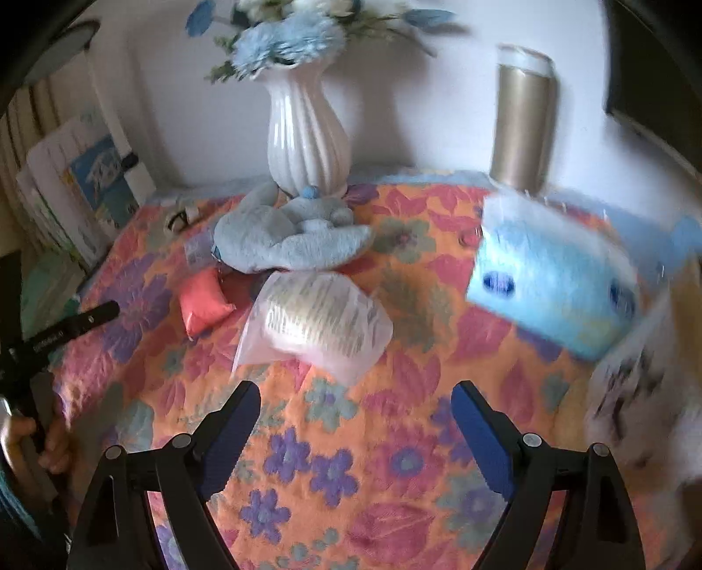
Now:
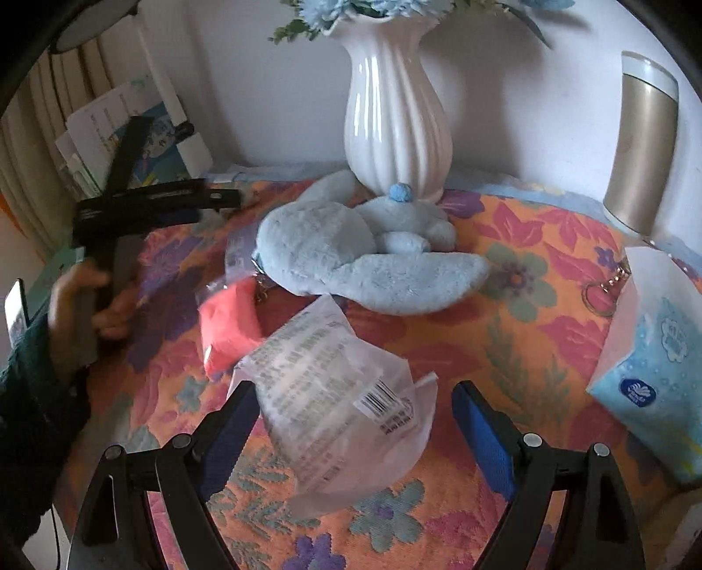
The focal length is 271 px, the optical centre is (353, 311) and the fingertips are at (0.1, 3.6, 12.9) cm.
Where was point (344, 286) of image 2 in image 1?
[277, 257]
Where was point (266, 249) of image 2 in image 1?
[222, 241]
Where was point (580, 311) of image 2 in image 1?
[457, 250]
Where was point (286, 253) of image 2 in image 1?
[237, 240]
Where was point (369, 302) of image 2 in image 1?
[294, 264]
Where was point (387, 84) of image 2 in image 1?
[297, 113]
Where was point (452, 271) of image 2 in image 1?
[347, 237]
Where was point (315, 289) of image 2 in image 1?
[259, 264]
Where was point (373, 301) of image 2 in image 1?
[297, 263]
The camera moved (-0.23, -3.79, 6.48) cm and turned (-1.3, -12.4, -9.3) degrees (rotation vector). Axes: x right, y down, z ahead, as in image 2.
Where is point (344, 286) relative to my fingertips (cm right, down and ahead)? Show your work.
In image 1: (277, 257)
Lens distortion: too large to triangulate
Depth ≈ 13.3 cm
Right of the camera = (x - centre x) · depth / focal length = (344 - 353) · 13.3 / 271 = -0.4 cm
Down from the camera = (y - centre y) · depth / focal length = (286 - 311) · 13.3 / 271 = -1.2 cm
From the fingertips = (right, down, depth) - fingertips = (-0.4, -1.2, 13.3) - (0.1, 3.6, 12.9) = (-0.5, -4.8, 0.4) cm
Between the fingers? no
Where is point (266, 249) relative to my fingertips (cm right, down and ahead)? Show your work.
In image 1: (222, 241)
Lens distortion: too large to triangulate
Depth ≈ 13.8 cm
Right of the camera ≈ -4.7 cm
Down from the camera ≈ -3.3 cm
From the fingertips = (right, down, depth) - fingertips = (-4.7, -3.3, 13.8) - (0.1, 3.6, 12.9) = (-4.8, -6.9, 0.9) cm
Between the fingers? no
